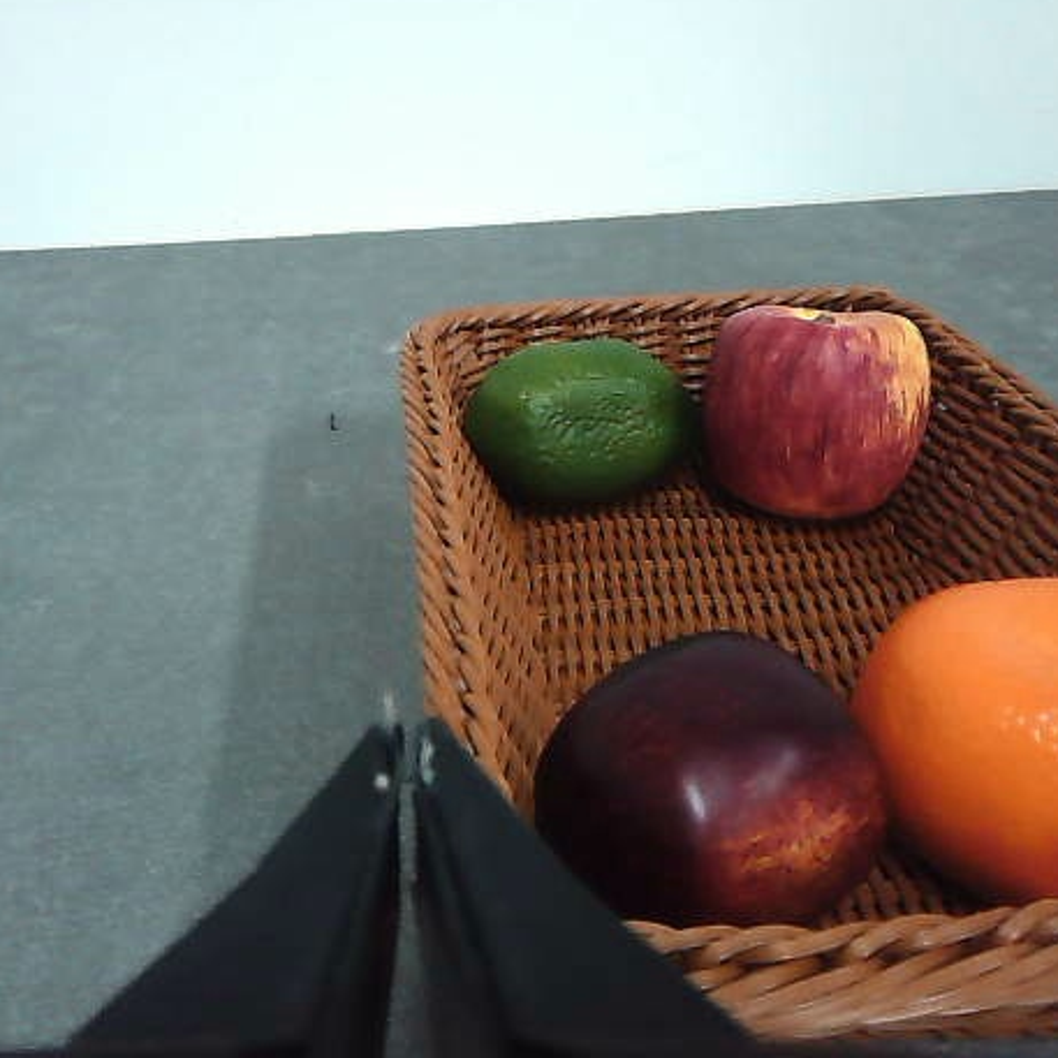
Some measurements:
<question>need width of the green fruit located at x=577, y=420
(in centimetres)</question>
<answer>7.3cm.</answer>
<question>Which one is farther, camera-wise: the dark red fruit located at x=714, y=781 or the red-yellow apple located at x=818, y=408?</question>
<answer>The red-yellow apple.</answer>
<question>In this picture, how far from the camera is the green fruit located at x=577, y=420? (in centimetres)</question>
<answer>35.3cm.</answer>
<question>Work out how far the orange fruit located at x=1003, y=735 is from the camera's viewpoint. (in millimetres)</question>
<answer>208mm.</answer>
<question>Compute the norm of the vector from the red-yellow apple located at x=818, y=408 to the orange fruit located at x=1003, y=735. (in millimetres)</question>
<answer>144mm.</answer>
